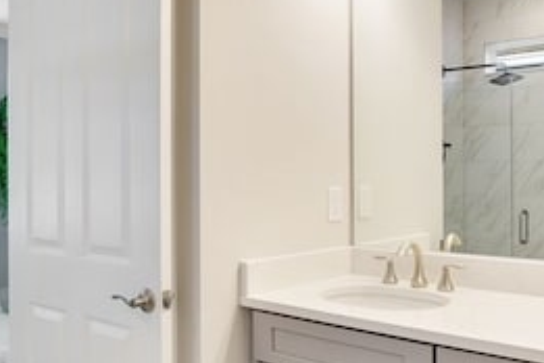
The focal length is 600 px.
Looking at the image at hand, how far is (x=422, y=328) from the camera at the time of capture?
1.38 metres

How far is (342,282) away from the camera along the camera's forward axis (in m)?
2.01

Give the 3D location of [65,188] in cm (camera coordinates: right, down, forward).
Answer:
(-62, 2, 194)

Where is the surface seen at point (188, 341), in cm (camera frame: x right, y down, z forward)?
(-22, 45, 173)

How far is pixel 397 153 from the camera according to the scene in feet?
7.06

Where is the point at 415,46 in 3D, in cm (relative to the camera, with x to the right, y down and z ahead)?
(53, -49, 214)

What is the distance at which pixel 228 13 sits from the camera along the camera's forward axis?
5.78ft

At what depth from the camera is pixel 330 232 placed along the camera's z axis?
2098 mm

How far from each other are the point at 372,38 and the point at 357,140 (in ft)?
1.23

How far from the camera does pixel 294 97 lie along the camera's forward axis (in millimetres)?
1969

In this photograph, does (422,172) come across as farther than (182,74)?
Yes

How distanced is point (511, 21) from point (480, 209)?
2.01 feet

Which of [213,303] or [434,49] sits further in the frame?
[434,49]

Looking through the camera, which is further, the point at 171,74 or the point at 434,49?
the point at 434,49

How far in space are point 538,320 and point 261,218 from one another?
0.84m

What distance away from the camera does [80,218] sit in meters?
1.88

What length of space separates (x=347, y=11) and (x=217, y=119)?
0.75 m

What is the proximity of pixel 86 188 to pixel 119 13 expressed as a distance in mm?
515

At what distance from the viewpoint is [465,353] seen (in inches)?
51.7

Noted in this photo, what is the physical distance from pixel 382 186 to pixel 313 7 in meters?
0.67

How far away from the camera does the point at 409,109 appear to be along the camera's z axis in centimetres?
214
